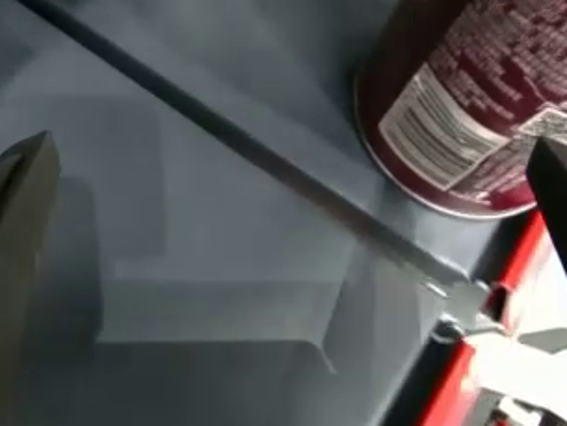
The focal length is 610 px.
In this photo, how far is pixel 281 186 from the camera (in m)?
0.175

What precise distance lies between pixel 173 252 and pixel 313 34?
81 mm

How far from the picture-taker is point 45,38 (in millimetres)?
179

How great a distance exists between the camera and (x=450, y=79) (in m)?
0.136

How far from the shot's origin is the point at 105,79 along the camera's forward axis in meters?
0.177

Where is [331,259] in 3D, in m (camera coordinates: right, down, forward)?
(0.013, 0.013, 0.171)

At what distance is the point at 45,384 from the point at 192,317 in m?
0.039

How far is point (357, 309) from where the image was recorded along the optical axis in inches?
6.58

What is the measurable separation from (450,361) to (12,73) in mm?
147

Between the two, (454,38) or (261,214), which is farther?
(261,214)

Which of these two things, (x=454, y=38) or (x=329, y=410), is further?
(x=329, y=410)

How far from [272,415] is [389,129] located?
0.259 ft

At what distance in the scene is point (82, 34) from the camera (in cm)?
18.2

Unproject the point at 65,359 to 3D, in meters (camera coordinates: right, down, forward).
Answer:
(-0.054, 0.037, 0.154)

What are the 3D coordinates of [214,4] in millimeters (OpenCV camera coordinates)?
(-21, -65, 189)

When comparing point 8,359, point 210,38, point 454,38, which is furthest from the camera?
point 210,38

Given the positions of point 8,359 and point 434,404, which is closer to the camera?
point 8,359

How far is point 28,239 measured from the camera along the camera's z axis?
0.111m

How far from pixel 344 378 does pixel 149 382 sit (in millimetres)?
49

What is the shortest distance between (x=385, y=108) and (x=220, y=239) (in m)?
0.056

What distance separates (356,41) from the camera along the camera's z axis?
0.630ft

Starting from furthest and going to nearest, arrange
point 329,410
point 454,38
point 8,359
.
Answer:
point 329,410 > point 454,38 > point 8,359

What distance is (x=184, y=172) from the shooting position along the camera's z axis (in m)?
0.172
